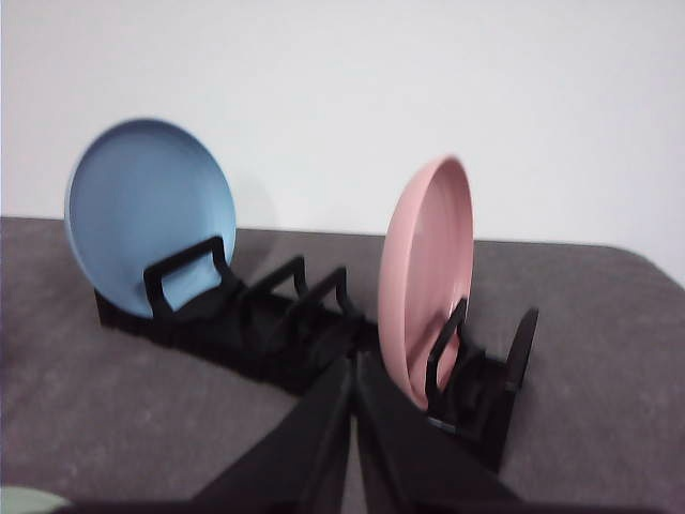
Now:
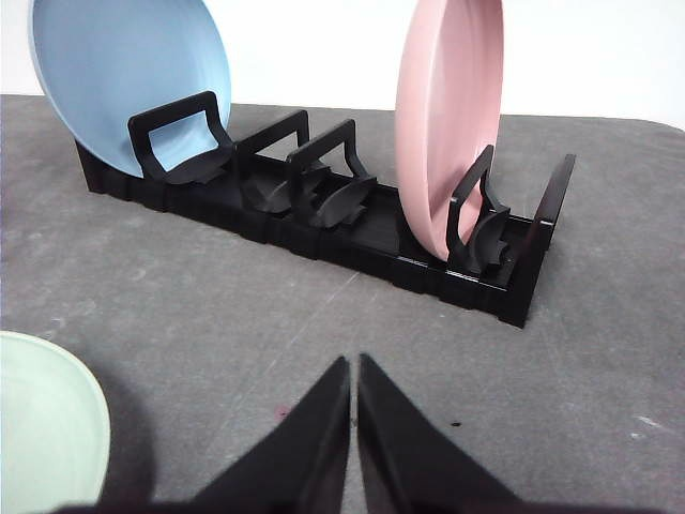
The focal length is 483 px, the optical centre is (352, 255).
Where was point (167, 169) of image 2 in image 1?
[175, 309]
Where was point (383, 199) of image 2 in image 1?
[372, 334]
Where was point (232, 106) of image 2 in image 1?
[236, 232]
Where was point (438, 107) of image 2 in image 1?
[416, 267]
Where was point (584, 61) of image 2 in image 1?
[551, 196]
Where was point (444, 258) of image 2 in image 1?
[423, 409]
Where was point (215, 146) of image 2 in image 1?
[219, 281]
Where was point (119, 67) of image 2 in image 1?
[139, 219]
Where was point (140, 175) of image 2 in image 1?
[150, 315]
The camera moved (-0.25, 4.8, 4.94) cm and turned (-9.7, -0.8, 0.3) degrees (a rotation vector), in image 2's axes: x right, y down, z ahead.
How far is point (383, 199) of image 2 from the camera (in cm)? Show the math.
In image 1: (372, 334)
Lens distortion: small
With the camera's turn undone = (372, 334) rotated by (9.7, 0.8, -0.3) degrees = (379, 251)
Parallax in y = 251 - 199 = 52 px
Pixels from centre = 251 - 255 = -4 px
Depth = (focal length · move down - pixels from centre · move ahead) / parallax = (483 · 4.8 - (-4) · 4.94) / 52 = (2318.4 - (-19.76)) / 52 = 2338.16 / 52 = 45.0 cm
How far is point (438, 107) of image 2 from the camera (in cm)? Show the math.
In image 1: (416, 267)
Lens distortion: small
With the camera's turn undone = (416, 267) rotated by (9.7, 0.8, -0.3) degrees = (423, 184)
Parallax in y = 184 - 107 = 77 px
Pixels from centre = 184 - 255 = -71 px
Depth = (focal length · move down - pixels from centre · move ahead) / parallax = (483 · 4.8 - (-71) · 4.94) / 77 = (2318.4 - (-350.74)) / 77 = 2669.14 / 77 = 34.7 cm
